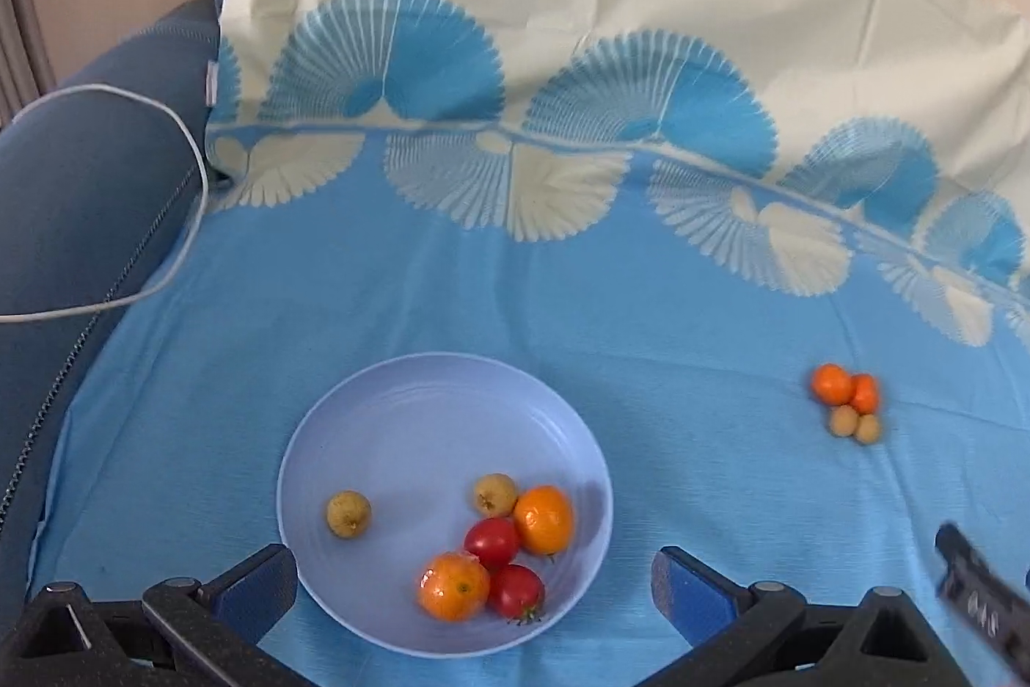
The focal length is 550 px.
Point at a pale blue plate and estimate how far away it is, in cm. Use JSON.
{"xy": [409, 429], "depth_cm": 34.3}
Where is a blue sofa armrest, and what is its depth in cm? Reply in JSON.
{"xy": [79, 201], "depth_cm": 30.1}
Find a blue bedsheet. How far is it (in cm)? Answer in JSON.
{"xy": [686, 363], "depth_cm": 40.0}
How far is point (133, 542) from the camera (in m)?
0.286
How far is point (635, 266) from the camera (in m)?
0.453
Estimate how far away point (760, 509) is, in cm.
33.6
